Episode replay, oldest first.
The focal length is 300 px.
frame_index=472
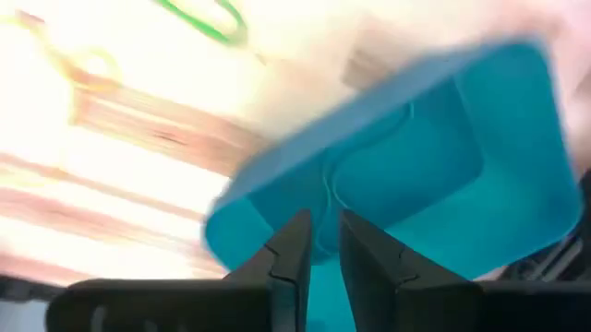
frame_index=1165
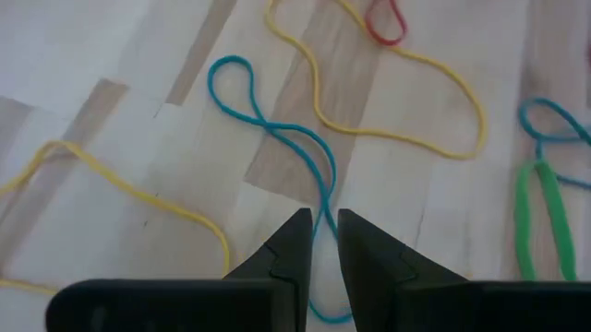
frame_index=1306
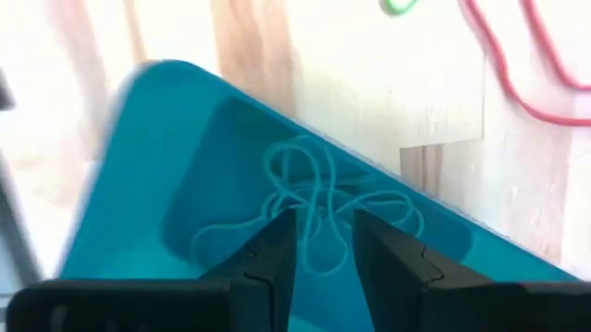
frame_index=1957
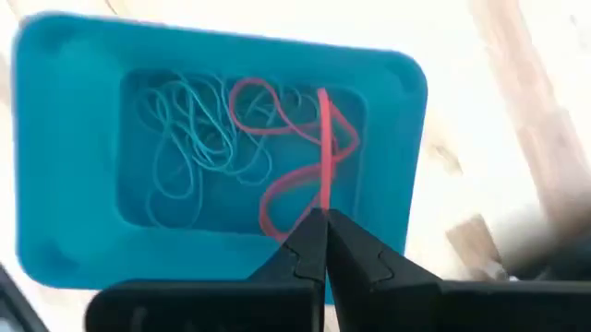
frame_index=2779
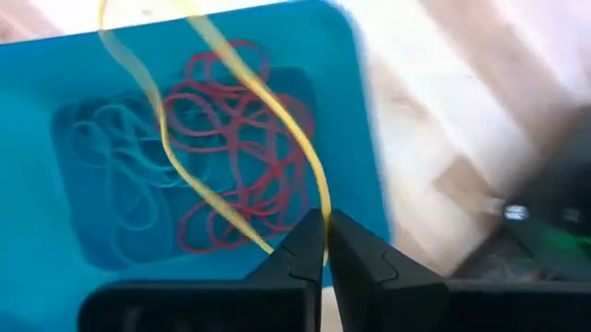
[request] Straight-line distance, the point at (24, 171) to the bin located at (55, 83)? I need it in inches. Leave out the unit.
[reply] 2.0
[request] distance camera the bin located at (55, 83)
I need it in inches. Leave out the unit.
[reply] 6.0
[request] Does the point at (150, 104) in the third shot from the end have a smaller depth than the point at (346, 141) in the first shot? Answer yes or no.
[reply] Yes
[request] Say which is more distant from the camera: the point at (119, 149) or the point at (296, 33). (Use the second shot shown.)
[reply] point at (296, 33)
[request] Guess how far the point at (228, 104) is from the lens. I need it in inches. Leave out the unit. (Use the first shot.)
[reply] 7.7
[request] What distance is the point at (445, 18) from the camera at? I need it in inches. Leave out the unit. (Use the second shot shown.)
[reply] 7.6
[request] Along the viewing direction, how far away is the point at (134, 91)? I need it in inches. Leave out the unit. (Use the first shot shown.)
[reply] 7.4
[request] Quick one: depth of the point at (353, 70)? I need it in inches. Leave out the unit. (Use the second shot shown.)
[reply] 6.8
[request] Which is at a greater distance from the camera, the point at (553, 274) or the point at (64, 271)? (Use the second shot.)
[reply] point at (553, 274)
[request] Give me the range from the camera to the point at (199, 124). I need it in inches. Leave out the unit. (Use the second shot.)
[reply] 6.0
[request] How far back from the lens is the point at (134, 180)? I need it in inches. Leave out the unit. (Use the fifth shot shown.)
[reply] 7.3
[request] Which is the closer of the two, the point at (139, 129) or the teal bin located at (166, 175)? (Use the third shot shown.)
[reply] point at (139, 129)
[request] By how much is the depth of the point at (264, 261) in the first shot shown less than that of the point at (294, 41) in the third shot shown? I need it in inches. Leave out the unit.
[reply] 3.3
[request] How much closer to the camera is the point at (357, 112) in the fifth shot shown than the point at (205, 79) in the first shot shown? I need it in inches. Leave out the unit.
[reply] 1.9
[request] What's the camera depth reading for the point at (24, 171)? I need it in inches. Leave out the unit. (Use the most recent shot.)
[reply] 6.4
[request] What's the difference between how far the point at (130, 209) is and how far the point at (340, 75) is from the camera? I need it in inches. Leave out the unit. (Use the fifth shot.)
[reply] 1.2
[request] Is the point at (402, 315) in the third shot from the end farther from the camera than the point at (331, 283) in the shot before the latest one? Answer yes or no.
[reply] No
